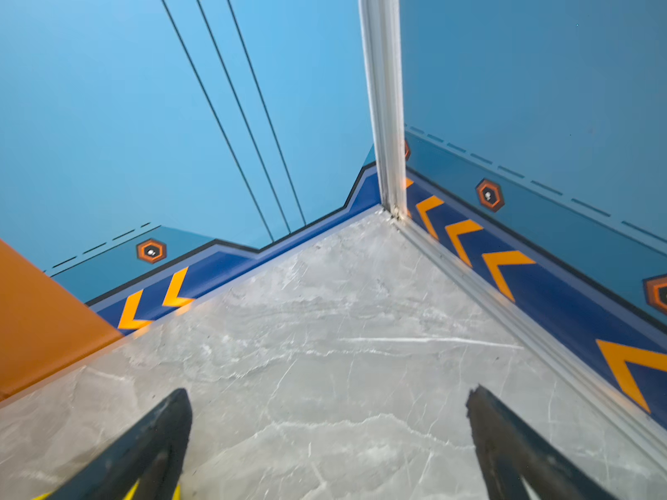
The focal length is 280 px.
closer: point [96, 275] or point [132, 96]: point [132, 96]
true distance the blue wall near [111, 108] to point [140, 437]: 0.422 m
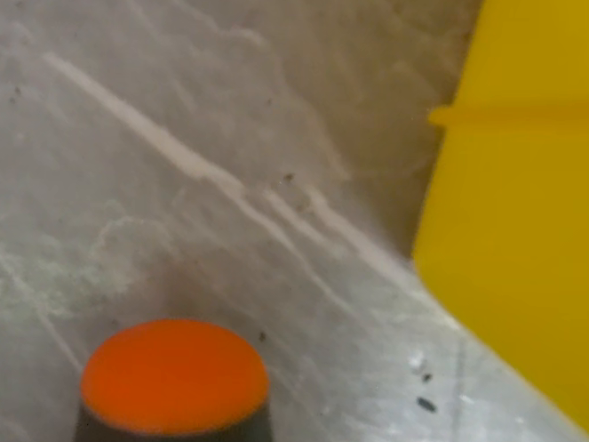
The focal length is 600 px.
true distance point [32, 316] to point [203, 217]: 0.030 m
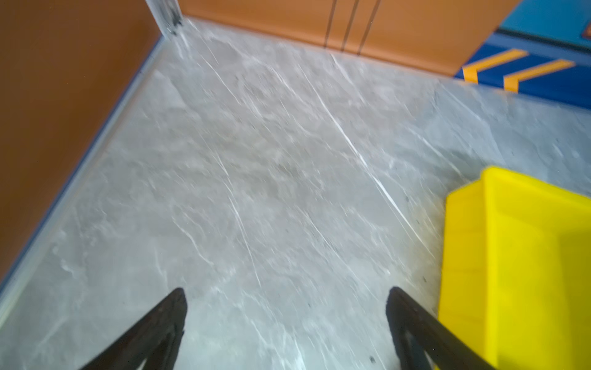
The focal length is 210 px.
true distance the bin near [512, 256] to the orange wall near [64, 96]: 0.679 m
